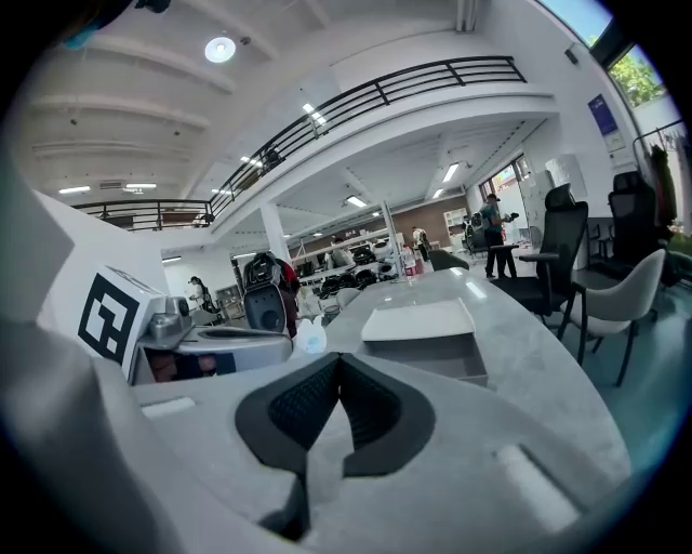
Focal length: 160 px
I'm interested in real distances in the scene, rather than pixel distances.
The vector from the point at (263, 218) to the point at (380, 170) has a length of 2.67 m.
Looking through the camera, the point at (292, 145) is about 2.61 m away.
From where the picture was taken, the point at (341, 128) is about 1.88 m away.
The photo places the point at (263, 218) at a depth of 2.89 m.
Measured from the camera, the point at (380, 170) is 3.22 m away.
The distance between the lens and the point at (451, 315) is 0.33 m.
